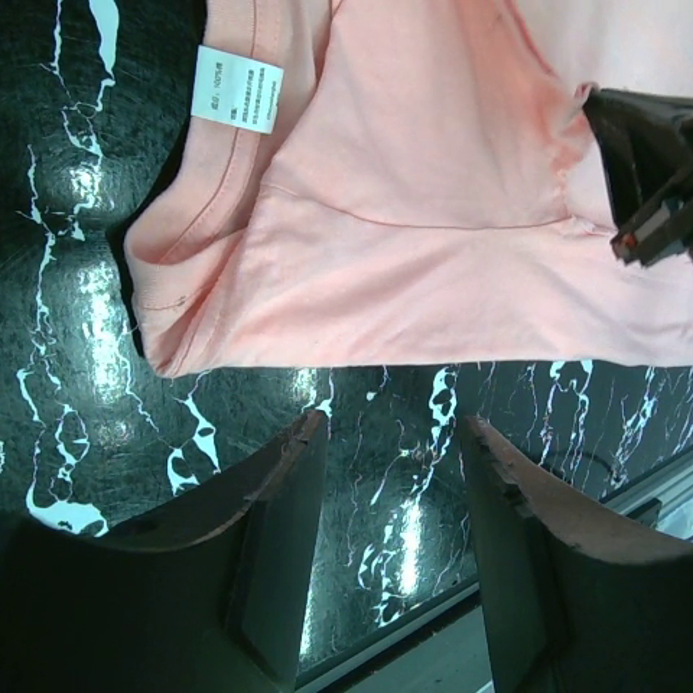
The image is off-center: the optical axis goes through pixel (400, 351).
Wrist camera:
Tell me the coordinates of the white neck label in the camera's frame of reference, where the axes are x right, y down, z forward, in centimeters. (-6.2, -9.9, 21.2)
